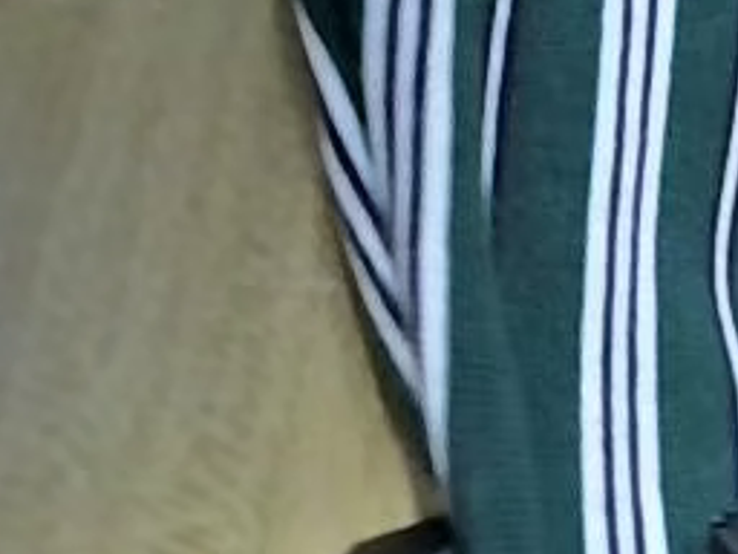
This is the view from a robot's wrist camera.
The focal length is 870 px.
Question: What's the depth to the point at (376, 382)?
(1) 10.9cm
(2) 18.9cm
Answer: 1

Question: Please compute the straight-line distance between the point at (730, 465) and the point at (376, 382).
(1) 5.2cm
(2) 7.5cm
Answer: 1

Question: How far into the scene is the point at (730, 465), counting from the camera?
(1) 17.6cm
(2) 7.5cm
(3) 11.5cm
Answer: 3

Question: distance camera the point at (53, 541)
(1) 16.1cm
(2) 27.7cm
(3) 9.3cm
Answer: 3

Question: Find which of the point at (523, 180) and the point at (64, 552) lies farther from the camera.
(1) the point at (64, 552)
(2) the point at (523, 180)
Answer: 2

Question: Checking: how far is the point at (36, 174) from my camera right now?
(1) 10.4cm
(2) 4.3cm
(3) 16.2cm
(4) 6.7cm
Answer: 1

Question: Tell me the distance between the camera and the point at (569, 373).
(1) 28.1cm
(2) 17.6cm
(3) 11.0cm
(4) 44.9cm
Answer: 3

